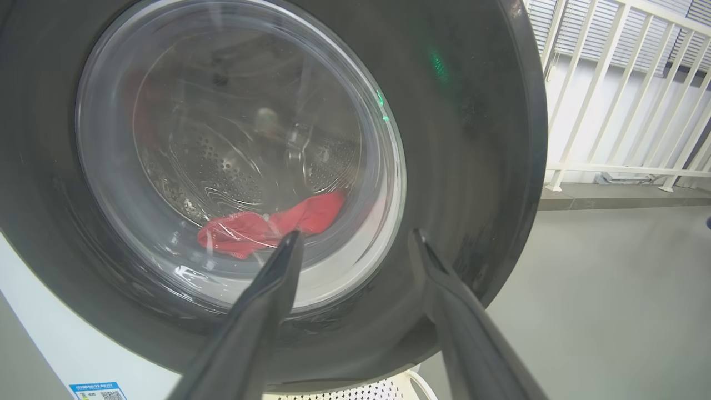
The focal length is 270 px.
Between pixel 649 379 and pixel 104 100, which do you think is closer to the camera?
pixel 104 100

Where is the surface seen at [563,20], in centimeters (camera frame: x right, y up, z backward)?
(89.3, 74.5, -111.6)

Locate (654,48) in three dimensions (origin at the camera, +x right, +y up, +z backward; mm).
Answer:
(1440, 704, -1209)

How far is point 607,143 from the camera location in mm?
1451

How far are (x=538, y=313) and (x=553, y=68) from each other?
1.109 metres

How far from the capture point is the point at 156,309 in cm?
30.0

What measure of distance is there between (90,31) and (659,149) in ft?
7.861

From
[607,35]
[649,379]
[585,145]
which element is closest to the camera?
[649,379]

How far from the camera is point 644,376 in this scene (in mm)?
564

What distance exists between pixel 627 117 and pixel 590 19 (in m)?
0.616

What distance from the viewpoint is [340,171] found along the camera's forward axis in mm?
361

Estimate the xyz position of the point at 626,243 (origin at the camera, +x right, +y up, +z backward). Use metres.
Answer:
(1.113, -0.203, -1.067)

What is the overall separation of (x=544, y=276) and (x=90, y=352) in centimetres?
110.3

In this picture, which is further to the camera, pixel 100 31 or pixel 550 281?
pixel 550 281

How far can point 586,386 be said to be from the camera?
1.789 feet

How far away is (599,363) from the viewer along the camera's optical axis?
595 mm

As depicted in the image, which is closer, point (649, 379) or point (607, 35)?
point (649, 379)

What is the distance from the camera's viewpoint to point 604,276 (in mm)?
872

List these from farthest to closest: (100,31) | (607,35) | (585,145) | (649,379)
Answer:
(585,145), (607,35), (649,379), (100,31)

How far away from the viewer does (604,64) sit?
1204mm

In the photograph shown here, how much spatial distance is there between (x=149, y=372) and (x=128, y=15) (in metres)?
0.445

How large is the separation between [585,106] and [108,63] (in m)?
1.767

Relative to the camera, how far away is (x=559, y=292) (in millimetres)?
809
